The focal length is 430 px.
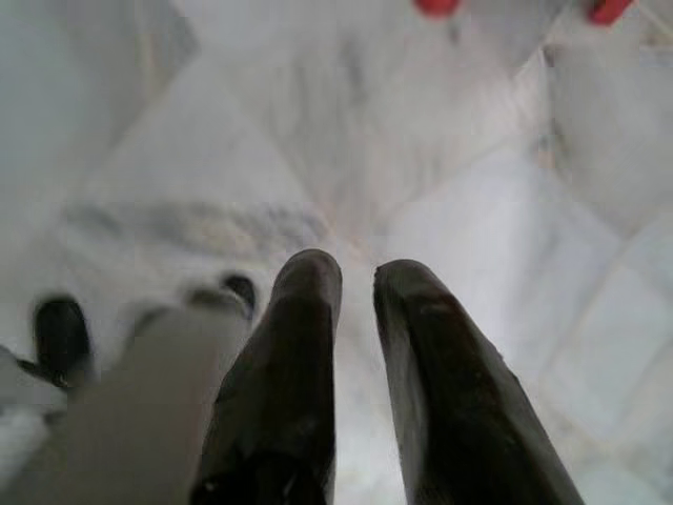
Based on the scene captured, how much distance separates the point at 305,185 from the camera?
648mm

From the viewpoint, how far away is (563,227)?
680 mm

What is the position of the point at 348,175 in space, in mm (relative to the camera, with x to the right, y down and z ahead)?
(24, -108, 651)

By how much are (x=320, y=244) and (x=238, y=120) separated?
8.77 inches

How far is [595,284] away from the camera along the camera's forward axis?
689 millimetres

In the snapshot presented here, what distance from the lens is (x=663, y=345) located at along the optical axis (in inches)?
27.81

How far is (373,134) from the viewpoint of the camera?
65.2 cm

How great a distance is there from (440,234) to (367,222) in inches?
4.56

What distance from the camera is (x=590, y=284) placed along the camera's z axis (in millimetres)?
688

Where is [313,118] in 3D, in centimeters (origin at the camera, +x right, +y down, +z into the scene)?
(-2.9, -19.3, 64.5)

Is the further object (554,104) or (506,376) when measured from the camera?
(554,104)

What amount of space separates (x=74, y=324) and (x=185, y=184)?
0.256 m

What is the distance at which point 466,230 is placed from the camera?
0.667 metres

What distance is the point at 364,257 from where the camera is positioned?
0.657 metres

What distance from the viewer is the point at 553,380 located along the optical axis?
69.5cm

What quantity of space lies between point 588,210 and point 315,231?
441mm

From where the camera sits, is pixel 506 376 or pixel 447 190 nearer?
pixel 506 376

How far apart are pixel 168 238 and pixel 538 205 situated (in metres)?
0.577

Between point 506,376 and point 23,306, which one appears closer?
point 506,376

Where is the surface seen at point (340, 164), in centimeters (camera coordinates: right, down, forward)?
(1.1, -12.4, 65.0)

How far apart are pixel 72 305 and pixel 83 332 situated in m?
0.044
